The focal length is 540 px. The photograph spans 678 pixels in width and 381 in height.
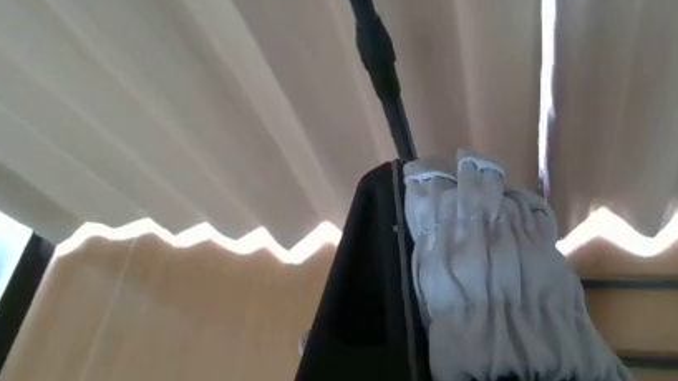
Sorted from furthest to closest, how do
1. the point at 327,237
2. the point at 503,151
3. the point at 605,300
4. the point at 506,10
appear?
the point at 327,237 > the point at 605,300 > the point at 503,151 > the point at 506,10

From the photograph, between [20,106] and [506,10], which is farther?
[20,106]

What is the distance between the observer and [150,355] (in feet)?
4.611

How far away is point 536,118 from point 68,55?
79.3 centimetres

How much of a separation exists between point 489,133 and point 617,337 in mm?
524

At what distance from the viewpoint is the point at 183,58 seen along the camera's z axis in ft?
3.052

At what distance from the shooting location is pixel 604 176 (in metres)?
1.004

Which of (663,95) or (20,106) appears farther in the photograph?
(20,106)

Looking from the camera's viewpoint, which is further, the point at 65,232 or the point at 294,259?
the point at 65,232

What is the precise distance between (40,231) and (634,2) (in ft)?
5.190

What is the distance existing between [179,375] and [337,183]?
2.103ft

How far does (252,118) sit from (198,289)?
592mm

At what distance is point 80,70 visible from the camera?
1.001 metres

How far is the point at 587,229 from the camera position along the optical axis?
45.98 inches

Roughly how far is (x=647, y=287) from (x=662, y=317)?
0.218ft

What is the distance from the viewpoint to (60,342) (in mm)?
1515

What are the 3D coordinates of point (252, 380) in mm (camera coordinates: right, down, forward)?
(-197, 445, 1282)

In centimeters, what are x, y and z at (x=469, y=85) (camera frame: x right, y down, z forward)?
(21.4, -17.0, 87.1)

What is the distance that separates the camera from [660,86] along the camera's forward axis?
2.494 feet

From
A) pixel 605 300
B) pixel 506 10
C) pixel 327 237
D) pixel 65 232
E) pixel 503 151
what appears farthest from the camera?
pixel 65 232

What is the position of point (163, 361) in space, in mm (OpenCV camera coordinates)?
(-435, 431, 1385)

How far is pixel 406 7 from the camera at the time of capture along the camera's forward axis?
739 millimetres

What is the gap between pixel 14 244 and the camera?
63.70 inches
